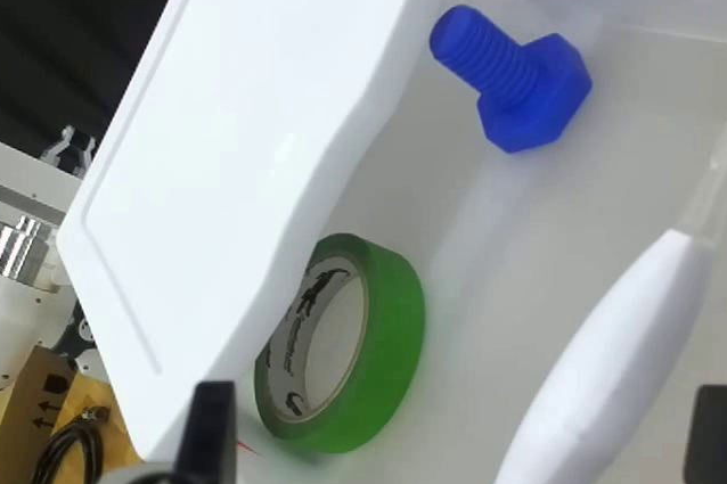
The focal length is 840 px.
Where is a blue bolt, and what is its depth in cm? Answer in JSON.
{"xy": [533, 90], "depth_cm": 34.5}
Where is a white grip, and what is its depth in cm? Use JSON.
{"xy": [602, 392], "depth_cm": 20.7}
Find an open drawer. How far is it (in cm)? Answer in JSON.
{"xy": [676, 113], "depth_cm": 30.0}
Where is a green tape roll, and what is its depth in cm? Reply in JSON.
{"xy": [385, 352], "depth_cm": 37.2}
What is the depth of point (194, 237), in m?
0.41
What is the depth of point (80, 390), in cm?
152.1
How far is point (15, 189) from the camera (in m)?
0.88
